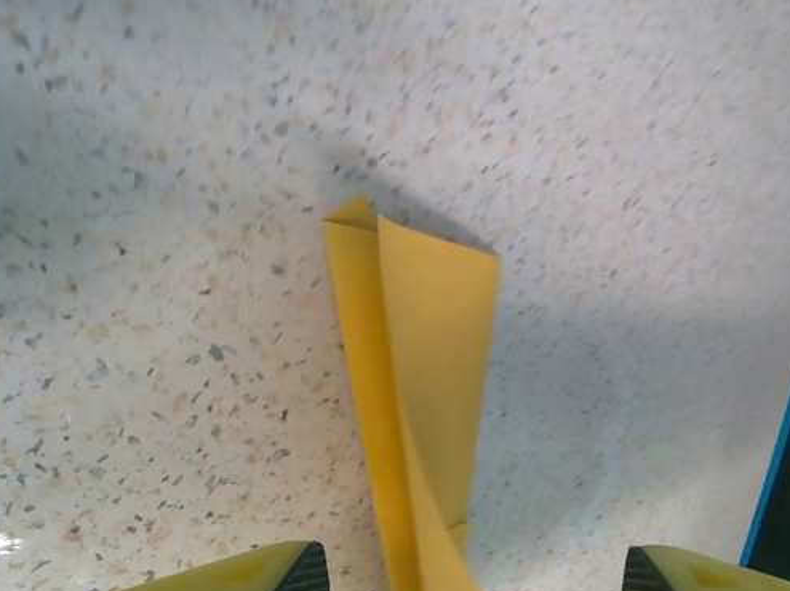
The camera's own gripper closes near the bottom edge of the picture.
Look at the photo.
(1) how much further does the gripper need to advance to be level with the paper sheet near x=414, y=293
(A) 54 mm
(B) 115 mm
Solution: B
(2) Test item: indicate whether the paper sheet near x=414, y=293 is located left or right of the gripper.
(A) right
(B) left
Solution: B
